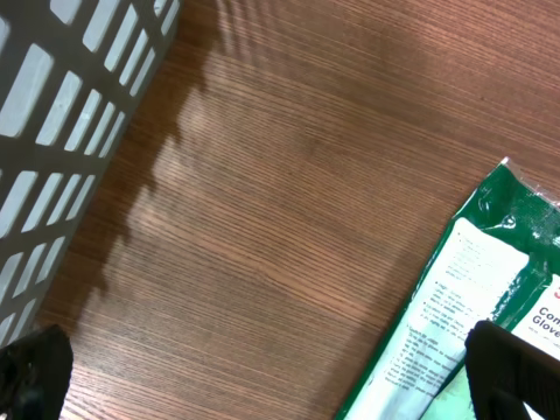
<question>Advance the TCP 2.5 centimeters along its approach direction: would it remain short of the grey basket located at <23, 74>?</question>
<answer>yep</answer>
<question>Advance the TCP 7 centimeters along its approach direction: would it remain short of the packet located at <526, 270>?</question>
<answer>yep</answer>
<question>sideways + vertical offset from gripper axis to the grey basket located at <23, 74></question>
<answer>left 6.6 centimeters; up 6.1 centimeters</answer>
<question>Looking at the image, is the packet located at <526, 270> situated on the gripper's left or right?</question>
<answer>right</answer>
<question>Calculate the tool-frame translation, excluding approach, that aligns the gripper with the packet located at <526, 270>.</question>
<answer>right 16.7 centimeters; down 6.9 centimeters</answer>
